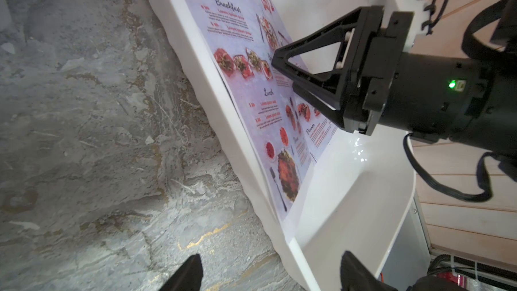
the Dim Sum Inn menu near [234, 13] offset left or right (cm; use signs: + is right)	-2.9
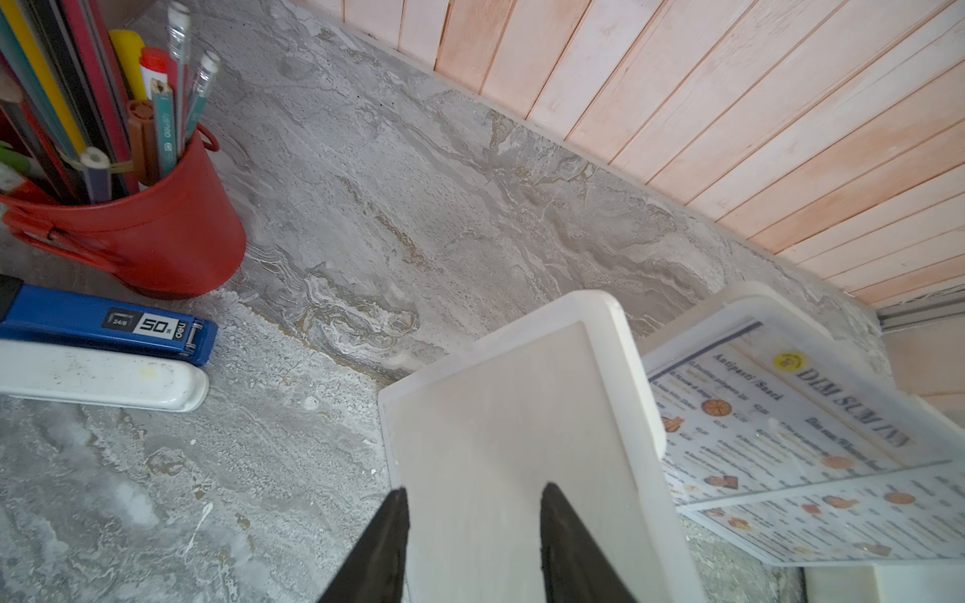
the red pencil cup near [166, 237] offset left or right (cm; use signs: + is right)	-18.0
